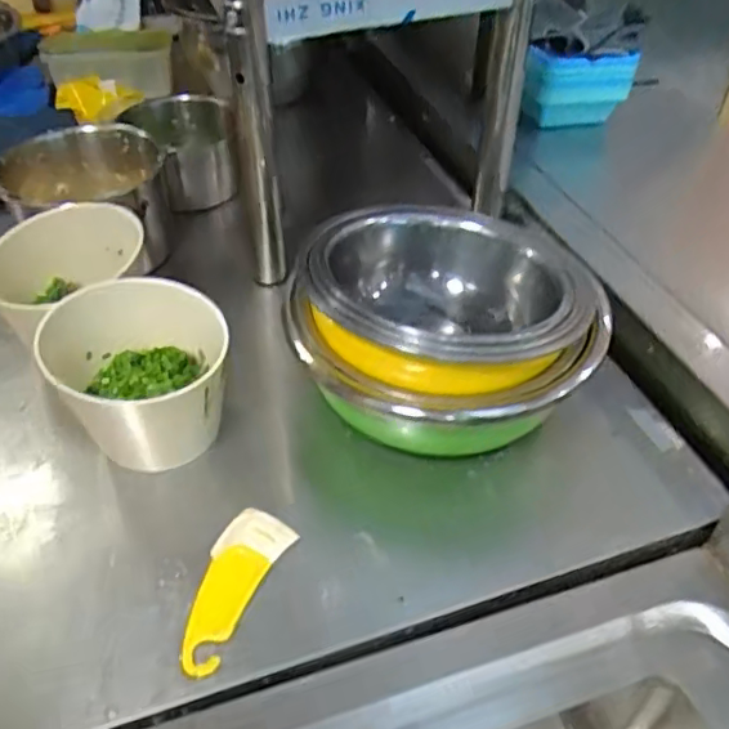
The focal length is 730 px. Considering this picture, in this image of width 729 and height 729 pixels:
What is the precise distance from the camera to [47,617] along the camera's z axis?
510mm

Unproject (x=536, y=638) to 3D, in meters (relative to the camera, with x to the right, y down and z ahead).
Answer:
(0.123, 0.196, 0.521)

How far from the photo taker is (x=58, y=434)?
0.64 m

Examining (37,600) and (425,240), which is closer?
(37,600)

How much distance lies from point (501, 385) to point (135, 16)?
1036 millimetres

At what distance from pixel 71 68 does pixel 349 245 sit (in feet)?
2.15

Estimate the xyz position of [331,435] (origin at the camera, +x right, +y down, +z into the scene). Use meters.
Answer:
(-0.029, 0.062, 0.635)

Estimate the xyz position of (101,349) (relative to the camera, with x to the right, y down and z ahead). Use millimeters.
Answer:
(-228, -13, 631)

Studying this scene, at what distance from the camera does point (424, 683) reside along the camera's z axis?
0.50 metres

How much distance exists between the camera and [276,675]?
1.618ft

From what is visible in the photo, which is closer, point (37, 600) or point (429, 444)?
point (37, 600)

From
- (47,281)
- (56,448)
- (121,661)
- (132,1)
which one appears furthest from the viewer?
(132,1)

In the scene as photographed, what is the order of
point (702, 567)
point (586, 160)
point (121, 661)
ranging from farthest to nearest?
point (586, 160), point (702, 567), point (121, 661)

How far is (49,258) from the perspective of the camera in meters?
0.70

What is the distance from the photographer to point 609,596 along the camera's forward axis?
0.55 metres

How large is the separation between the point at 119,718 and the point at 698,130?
127.3 cm

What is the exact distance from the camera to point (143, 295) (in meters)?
0.62

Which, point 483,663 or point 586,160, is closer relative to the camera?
point 483,663

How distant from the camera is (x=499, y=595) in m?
0.54

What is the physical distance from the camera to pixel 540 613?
53.4 centimetres

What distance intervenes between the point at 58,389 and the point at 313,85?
2.615 feet

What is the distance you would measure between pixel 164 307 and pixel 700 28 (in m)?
0.99

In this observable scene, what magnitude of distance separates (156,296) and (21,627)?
27.5cm
